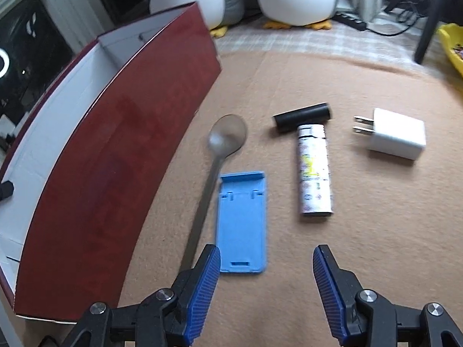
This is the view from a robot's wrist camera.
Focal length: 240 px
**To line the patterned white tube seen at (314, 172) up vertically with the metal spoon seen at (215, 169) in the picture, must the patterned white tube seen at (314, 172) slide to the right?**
no

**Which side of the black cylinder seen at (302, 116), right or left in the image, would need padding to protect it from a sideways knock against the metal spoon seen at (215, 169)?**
left

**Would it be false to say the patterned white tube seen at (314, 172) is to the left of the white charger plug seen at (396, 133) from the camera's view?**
no

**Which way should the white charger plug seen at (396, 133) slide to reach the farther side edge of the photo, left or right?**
left

